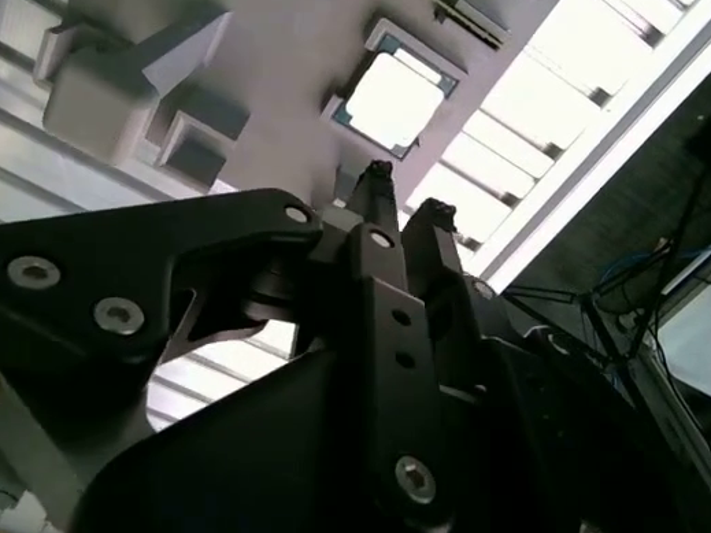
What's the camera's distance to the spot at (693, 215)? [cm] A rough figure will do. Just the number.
126
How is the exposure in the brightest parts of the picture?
Overexposed, washed out to white
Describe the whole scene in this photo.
A black mechanical gripper fills much of the foreground, with its narrow fingers pointing towards a pale grey surface. On that surface are some grey fixtures, one of them holding a bright square item, and there are pale slatted areas on either side. The right side shows a darker area with black frame parts and cables.
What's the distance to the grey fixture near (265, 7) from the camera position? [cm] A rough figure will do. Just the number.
28
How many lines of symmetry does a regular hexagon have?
A regular hexagon has six lines of symmetry.
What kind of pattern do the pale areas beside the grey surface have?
Parallel slats or stripes
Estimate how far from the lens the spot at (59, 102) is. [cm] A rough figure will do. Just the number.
17
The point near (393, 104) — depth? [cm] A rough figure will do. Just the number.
29
